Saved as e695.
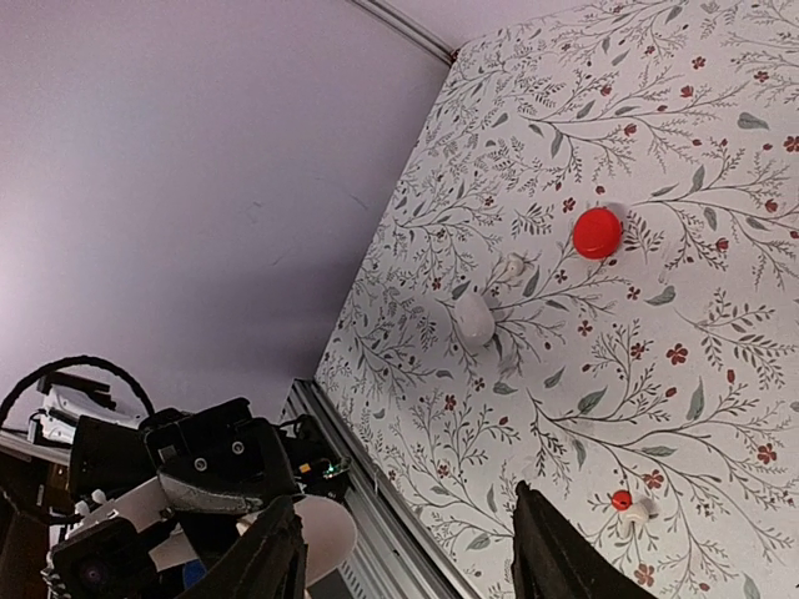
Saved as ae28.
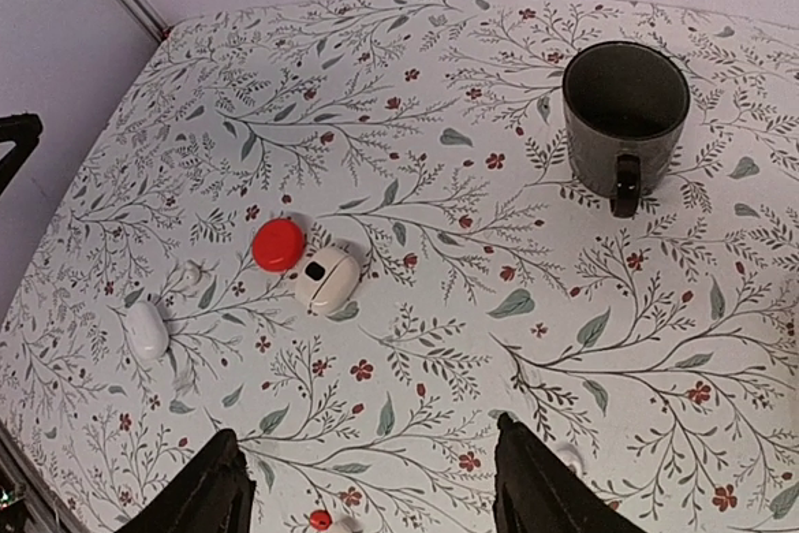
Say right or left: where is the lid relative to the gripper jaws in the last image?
left
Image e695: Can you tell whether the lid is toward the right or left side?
right
